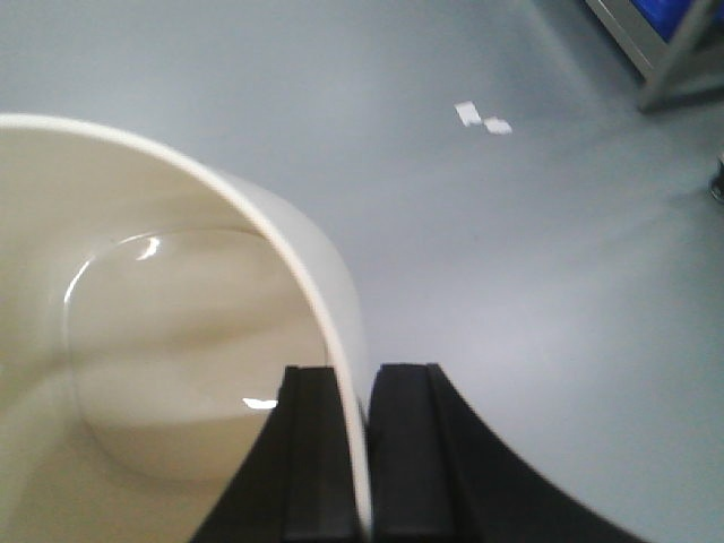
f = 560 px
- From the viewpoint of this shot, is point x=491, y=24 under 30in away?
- No.
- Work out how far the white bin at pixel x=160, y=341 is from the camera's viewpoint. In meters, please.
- Roughly 0.183m.
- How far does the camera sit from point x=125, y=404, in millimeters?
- Roughly 180mm.
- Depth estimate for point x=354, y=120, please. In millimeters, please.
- Roughly 1444mm.
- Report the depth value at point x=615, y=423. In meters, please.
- Roughly 1.027m.
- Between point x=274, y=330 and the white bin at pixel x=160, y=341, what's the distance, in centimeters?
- Roughly 3.7cm.
